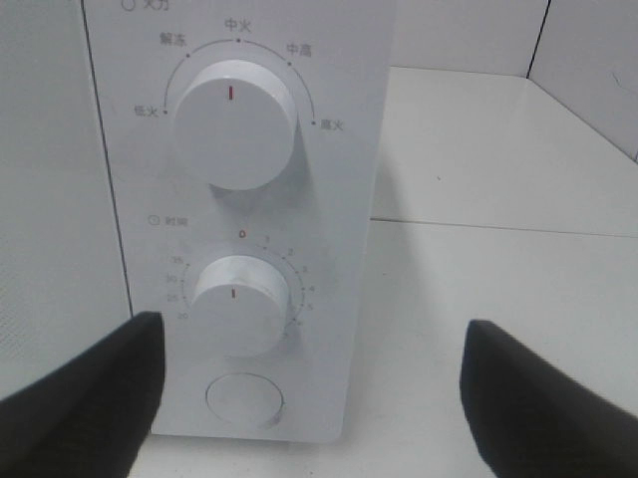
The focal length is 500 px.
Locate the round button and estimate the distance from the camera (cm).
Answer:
[244,400], 23.4 cm

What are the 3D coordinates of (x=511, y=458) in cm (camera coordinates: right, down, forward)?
(3.8, 4.7, 9.9)

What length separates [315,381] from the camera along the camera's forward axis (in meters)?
0.228

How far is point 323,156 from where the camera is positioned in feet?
0.566

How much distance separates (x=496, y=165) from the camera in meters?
0.606

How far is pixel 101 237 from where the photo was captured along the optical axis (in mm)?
191

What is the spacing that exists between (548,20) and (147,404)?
39.84 inches

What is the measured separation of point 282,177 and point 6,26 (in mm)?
96

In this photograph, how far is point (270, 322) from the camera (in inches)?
7.41

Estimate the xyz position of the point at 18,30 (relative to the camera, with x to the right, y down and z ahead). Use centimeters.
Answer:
(-9.2, -5.8, 15.4)

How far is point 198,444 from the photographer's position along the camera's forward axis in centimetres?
26.3

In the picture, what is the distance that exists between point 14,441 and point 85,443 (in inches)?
0.58

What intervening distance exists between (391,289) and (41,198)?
0.263 m

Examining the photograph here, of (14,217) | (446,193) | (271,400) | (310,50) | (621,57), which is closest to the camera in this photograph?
(310,50)

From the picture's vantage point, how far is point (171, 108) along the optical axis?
0.538ft

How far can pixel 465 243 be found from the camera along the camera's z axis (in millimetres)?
451

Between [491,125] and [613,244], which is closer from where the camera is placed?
[613,244]

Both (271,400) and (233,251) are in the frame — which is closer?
(233,251)
